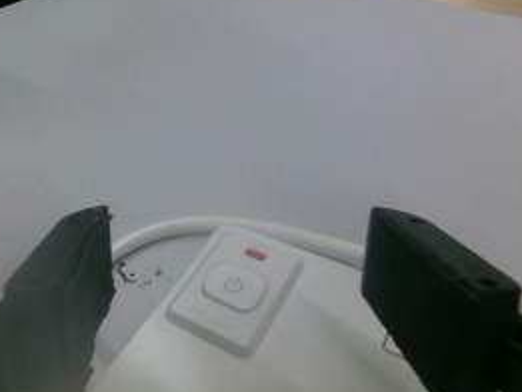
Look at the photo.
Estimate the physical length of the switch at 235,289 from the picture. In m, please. 0.019
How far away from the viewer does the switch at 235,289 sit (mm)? 131
